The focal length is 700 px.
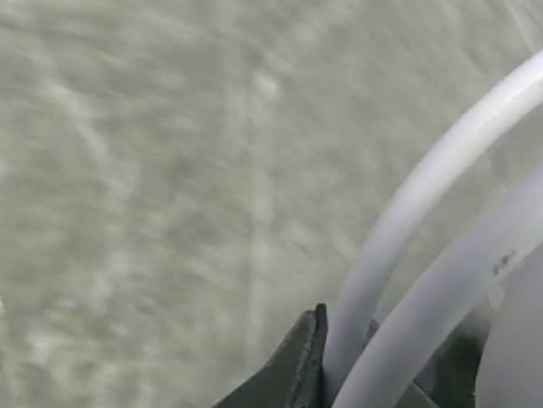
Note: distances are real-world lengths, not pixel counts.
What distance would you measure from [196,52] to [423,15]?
22.1cm

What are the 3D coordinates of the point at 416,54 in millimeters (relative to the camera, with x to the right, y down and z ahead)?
(131, -135, 622)

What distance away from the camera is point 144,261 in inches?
19.78

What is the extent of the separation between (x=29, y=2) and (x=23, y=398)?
0.876 feet

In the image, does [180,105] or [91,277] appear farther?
[180,105]

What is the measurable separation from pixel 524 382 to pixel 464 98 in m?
0.557

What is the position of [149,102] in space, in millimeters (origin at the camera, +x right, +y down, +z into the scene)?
(-86, -73, 527)

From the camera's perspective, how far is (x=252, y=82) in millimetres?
560

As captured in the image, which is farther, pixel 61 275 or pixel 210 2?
pixel 210 2

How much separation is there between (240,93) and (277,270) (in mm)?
141

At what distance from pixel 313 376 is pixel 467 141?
4.3cm

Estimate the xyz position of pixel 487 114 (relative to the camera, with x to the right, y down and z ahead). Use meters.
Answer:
(0.031, -0.013, 0.097)

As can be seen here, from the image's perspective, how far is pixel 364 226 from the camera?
1.867 ft

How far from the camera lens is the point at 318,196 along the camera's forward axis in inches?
22.05

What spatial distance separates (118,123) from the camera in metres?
0.516

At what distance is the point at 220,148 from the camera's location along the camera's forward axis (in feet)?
1.769

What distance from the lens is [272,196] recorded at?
0.546m

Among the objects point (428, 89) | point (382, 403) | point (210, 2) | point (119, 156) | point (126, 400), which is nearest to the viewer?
point (382, 403)

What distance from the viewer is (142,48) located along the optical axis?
0.534 metres

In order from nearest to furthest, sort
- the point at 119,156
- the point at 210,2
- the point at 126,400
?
1. the point at 126,400
2. the point at 119,156
3. the point at 210,2

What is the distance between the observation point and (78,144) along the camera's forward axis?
1.654 ft

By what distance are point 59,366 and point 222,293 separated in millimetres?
119

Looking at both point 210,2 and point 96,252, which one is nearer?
point 96,252
